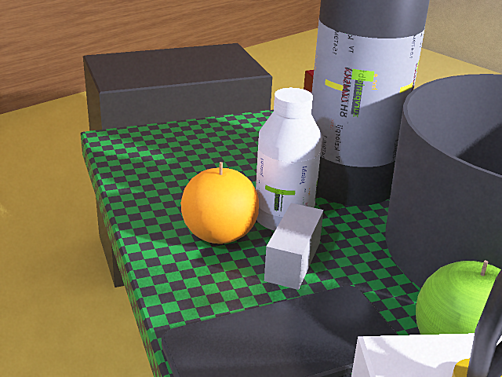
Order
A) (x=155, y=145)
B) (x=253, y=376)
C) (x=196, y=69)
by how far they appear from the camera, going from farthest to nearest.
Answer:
(x=196, y=69)
(x=155, y=145)
(x=253, y=376)

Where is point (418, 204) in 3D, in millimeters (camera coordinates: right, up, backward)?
(121, -12, -484)

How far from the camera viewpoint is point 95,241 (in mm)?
2046

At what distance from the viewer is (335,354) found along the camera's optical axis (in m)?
0.43

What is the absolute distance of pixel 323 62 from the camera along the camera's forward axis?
558 mm

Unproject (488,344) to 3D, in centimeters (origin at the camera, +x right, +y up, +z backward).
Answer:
(10.5, -6.9, -29.5)

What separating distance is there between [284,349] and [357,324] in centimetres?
5.7

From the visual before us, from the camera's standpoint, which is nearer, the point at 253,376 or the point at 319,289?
the point at 253,376

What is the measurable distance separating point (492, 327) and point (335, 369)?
153 millimetres

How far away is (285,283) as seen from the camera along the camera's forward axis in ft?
1.64

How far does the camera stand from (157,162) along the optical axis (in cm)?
65.5

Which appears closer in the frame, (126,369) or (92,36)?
(126,369)

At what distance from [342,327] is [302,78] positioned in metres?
2.90

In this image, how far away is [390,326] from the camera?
456mm

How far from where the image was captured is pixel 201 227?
20.32 inches

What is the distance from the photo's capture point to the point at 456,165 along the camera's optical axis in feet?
1.45

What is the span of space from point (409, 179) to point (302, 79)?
281.9cm

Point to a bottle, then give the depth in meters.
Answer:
(287,157), 0.525 meters
